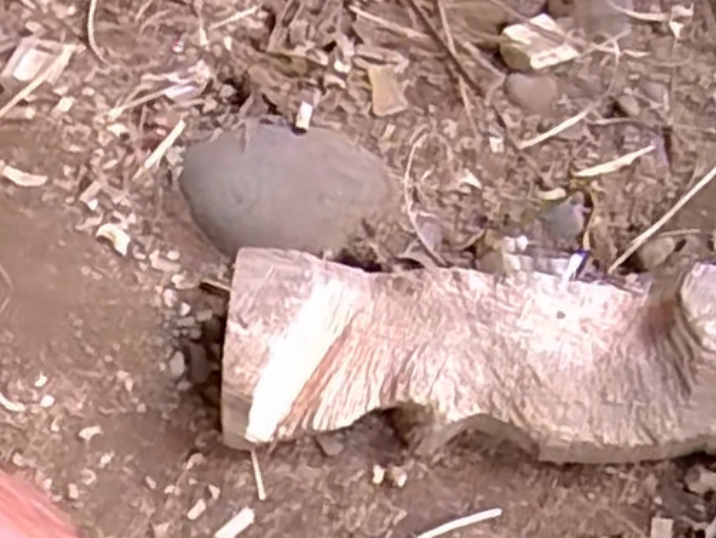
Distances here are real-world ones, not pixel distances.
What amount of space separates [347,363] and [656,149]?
0.29m

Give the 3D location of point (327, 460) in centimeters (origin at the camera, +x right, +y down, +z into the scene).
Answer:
(-1.7, 10.9, 53.7)

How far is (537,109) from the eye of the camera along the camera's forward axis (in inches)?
26.56

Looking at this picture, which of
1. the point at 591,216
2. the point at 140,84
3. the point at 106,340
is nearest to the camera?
the point at 106,340

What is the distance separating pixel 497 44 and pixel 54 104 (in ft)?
1.06

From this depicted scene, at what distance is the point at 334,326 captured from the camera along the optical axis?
1.781ft

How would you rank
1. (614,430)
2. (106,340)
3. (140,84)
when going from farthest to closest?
(140,84) → (106,340) → (614,430)

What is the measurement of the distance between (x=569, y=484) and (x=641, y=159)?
25.3 centimetres

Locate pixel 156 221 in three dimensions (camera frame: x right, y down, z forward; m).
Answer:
(-0.131, -0.031, 0.618)

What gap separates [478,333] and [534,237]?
0.350ft

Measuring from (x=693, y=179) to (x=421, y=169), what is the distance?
0.635 ft

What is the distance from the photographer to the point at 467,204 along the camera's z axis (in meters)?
0.63

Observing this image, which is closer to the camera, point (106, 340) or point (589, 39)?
point (106, 340)

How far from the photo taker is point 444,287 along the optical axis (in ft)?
1.82

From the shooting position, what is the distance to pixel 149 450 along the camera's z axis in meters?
0.54

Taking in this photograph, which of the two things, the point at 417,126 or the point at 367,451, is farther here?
the point at 417,126

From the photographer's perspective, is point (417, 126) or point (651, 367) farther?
point (417, 126)

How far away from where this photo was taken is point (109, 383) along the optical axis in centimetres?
56.0

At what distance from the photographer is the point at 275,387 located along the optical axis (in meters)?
0.52

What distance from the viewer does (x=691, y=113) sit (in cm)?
68.9

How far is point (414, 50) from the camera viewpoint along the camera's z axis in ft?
2.33

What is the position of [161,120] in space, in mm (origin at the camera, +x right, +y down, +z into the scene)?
(-138, -104, 671)

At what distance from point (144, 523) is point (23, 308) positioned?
0.513 feet
